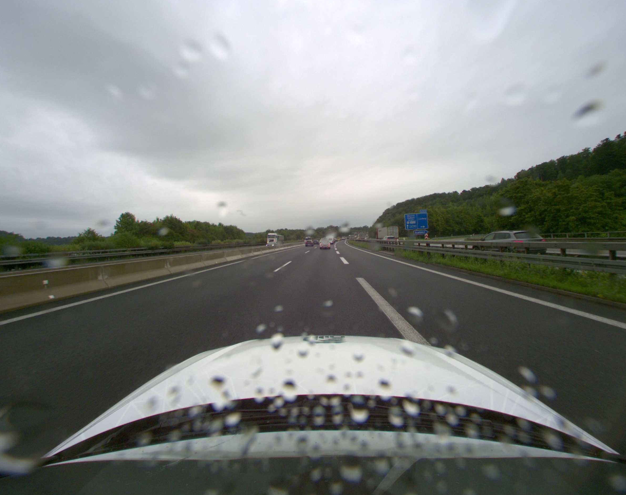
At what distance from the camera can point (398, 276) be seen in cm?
1019

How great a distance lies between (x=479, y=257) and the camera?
1129 cm

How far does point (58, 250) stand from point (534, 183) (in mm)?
57408

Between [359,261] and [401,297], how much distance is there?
35.7 ft

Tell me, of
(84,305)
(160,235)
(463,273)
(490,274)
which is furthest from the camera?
(160,235)

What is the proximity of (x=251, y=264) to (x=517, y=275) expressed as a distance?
537 inches

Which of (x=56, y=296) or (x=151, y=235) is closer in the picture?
(x=56, y=296)

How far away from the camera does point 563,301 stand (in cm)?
573

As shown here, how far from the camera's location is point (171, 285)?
367 inches

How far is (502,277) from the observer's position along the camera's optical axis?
29.4 ft

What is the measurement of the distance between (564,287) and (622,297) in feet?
4.43

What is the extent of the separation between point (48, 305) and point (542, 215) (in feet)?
145

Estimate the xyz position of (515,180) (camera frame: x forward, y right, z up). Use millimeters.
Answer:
(38638, 31682, 10377)

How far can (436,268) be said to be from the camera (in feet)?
41.3

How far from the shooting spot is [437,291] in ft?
23.6

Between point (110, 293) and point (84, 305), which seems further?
point (110, 293)

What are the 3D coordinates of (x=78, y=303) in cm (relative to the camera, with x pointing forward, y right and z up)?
(687, -606, -143)

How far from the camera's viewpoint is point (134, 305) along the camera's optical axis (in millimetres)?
6665

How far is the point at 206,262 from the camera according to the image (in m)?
16.3

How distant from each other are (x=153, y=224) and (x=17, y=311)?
3370 inches

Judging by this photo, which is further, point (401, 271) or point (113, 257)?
point (113, 257)

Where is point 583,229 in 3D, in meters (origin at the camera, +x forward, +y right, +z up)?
(26.38, 28.86, 1.89)

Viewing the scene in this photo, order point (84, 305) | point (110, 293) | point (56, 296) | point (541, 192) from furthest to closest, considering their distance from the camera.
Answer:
1. point (541, 192)
2. point (110, 293)
3. point (56, 296)
4. point (84, 305)
